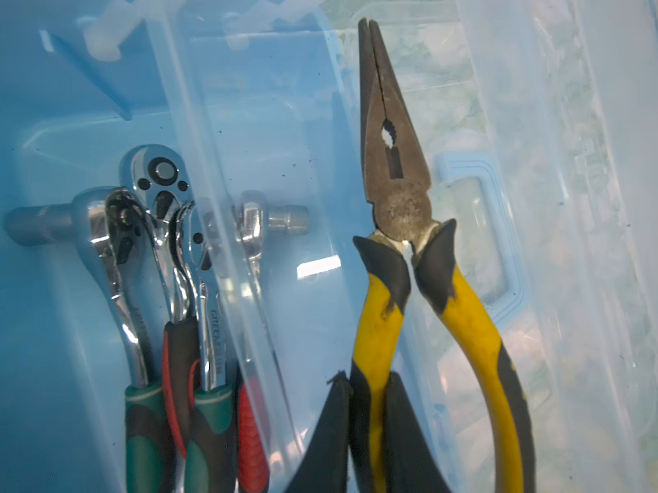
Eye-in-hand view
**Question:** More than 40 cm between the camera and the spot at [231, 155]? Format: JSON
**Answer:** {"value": false}

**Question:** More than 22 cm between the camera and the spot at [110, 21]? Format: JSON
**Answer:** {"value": false}

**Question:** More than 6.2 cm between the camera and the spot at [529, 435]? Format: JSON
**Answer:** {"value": true}

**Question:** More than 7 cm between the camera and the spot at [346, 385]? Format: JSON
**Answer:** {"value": true}

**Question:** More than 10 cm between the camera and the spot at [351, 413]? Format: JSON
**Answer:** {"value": false}

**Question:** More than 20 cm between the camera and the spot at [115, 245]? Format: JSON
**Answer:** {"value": false}

